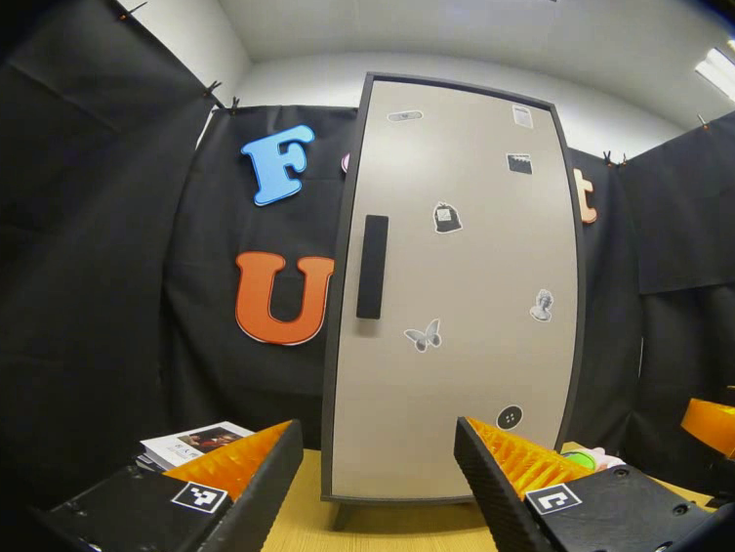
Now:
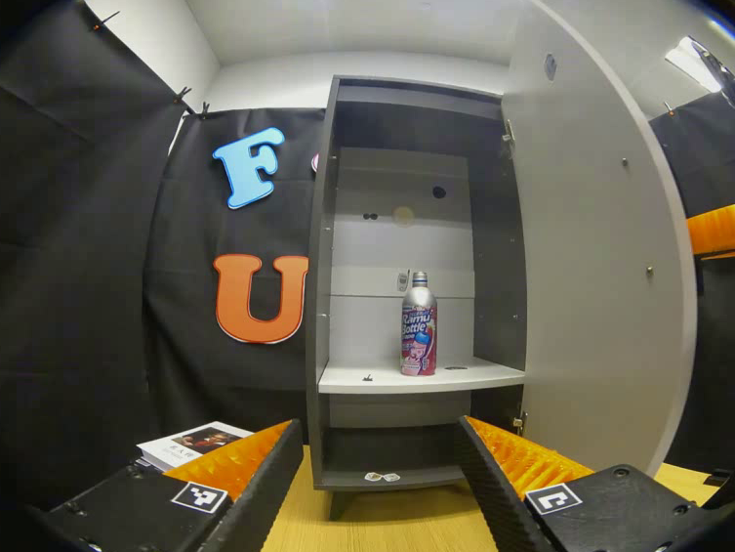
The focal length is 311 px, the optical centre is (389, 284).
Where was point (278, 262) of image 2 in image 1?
[302, 262]
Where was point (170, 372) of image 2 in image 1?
[184, 367]
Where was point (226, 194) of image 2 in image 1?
[253, 191]
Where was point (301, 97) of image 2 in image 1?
[333, 95]
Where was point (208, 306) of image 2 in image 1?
[228, 303]
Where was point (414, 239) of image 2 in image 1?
hidden
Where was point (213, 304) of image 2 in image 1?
[233, 302]
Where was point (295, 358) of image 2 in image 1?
[314, 361]
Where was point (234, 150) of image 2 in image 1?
[263, 147]
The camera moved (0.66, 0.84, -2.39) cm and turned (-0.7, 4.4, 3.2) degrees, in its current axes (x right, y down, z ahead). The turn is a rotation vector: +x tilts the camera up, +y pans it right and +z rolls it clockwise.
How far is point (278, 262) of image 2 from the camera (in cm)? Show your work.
In image 1: (302, 262)
Lens distortion: small
With the camera's turn undone = (302, 262) rotated by (0.7, -4.4, -3.2) degrees = (274, 263)
Disparity in x = 274 - 278 = -4 px, too small to triangulate
Estimated depth ≈ 88.9 cm
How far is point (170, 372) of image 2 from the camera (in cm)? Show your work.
In image 1: (184, 367)
Lens distortion: too large to triangulate
Estimated depth ≈ 74.5 cm
